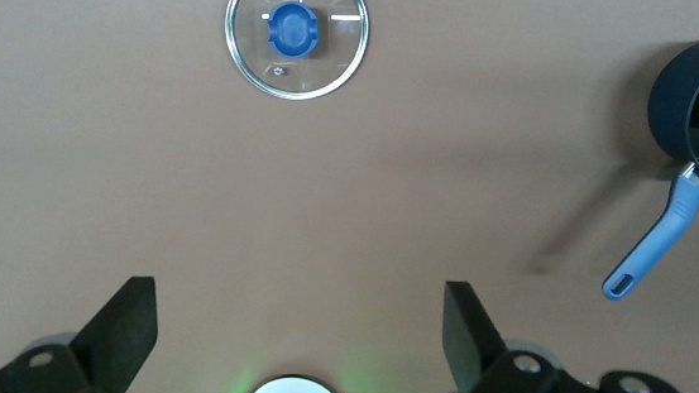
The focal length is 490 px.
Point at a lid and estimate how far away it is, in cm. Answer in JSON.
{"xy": [297, 28], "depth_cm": 54.0}
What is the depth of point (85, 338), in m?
0.116
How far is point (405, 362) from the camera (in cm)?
69.3
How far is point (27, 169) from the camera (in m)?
0.650
